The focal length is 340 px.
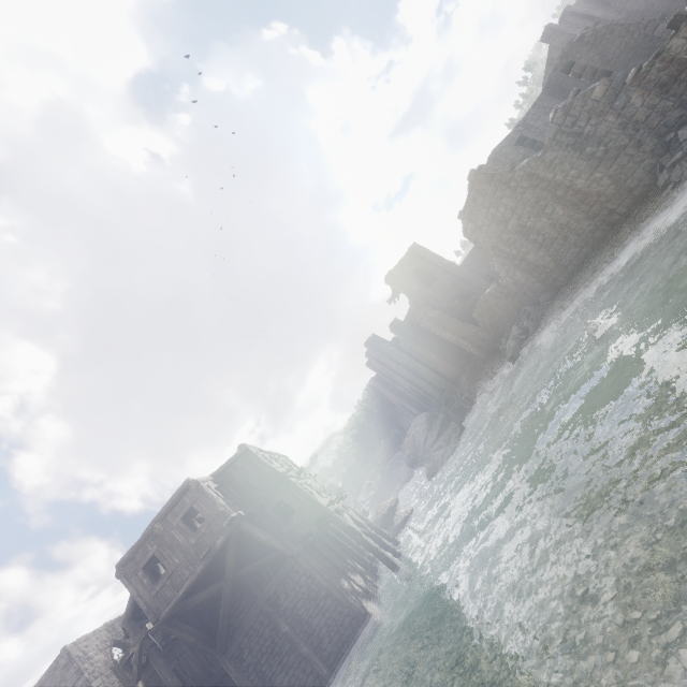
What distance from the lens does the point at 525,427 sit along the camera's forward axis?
551 inches

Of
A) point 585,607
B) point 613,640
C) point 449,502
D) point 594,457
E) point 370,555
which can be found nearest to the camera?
point 613,640

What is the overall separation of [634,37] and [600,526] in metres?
34.7

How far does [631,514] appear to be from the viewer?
5.65 m

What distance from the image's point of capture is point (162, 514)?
1543cm

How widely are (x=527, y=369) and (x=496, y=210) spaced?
29.1ft

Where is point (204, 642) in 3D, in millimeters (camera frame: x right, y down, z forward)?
(-5877, 12640, 14523)

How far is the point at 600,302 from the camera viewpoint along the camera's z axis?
45.3 ft

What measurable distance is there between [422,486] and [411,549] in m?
11.1

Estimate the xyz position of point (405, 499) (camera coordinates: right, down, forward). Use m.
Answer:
(6.01, 15.22, 33.47)

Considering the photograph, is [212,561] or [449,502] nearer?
[212,561]

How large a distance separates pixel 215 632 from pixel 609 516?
17.0 m

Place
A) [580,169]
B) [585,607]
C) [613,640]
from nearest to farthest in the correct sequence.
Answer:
[613,640] → [585,607] → [580,169]

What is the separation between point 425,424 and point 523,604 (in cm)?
2820

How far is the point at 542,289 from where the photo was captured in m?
20.7

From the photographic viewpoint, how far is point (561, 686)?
15.4ft

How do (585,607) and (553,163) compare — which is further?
(553,163)

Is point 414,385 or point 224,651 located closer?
point 224,651

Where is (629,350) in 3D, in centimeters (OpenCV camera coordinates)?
(798, 19, 958)

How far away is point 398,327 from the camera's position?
3662 centimetres

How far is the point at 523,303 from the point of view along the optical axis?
74.2 ft

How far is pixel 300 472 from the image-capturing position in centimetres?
2056

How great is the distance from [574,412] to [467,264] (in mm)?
31718
